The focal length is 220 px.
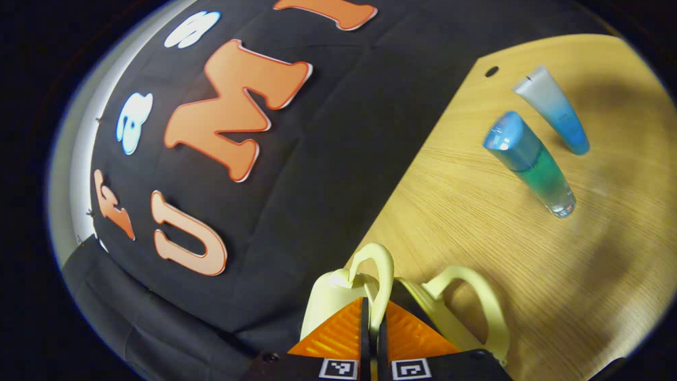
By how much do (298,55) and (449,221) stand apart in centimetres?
63.0

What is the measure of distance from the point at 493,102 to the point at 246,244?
841 millimetres

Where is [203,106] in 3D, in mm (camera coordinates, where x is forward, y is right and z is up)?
(514, -412, 285)

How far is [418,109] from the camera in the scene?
607mm

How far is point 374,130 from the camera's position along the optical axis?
615 mm

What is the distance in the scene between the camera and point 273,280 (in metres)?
0.713

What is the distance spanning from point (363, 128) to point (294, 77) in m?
0.269

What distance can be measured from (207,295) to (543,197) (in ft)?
3.404

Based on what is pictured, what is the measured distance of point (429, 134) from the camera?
25.00 inches

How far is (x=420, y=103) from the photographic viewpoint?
0.602 metres

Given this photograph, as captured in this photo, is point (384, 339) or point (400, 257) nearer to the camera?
point (384, 339)

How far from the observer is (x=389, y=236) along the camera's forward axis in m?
0.551

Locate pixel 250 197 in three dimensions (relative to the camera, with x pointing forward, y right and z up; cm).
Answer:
(62.2, -26.8, -1.9)

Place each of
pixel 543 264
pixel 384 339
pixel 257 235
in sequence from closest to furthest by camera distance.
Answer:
pixel 384 339, pixel 543 264, pixel 257 235

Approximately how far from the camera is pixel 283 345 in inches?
30.26

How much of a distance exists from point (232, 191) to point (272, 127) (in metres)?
0.245

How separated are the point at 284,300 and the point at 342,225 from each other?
1.417 ft

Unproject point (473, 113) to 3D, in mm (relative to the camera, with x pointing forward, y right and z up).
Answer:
(441, 329, 233)

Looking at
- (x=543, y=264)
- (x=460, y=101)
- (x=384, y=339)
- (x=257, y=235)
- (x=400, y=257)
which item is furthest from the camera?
(x=257, y=235)

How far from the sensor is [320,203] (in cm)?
65.9

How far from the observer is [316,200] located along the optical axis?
0.655 m

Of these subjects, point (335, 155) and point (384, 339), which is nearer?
point (384, 339)
